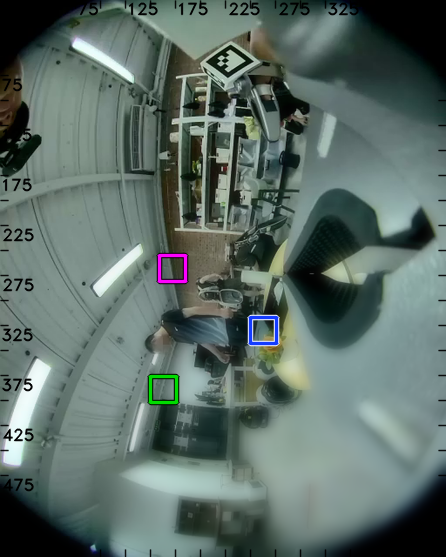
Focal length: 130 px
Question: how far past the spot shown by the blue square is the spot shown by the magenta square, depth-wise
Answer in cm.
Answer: 344

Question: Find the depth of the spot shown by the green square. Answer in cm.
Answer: 366

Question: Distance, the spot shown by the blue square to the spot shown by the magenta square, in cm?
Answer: 387

